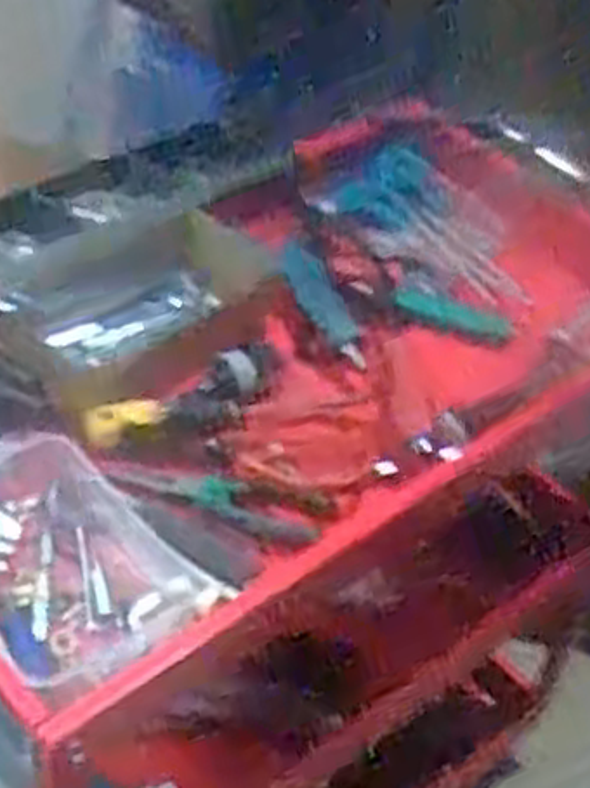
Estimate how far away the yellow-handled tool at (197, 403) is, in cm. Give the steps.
Edge pixels: (89, 446), (278, 365)
Real size parallel to the image plane ≈ 15.0 cm
Size in the image = sqrt((278 - 89)^2 + (446 - 365)^2) = 206 px
Focal length ≈ 1310 px
Distance from the camera = focal length * real size / size in the image = 1310 * 15.0 / 206 = 95.4 cm
